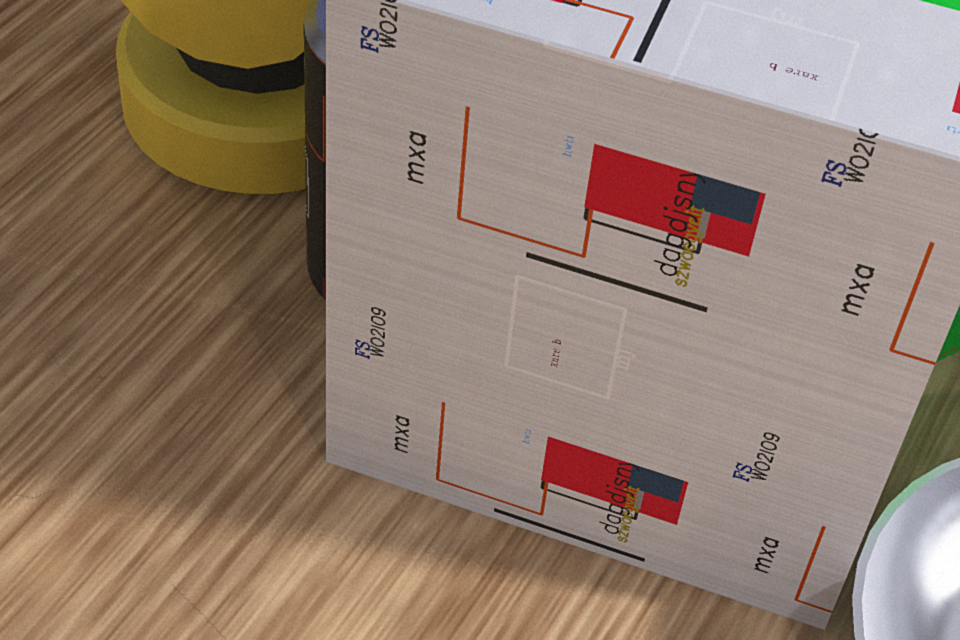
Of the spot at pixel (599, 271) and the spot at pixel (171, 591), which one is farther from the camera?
The spot at pixel (171, 591)
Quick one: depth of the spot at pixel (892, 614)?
Around 538 mm
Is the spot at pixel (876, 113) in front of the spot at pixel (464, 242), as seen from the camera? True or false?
True
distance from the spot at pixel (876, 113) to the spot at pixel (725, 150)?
Around 38 mm
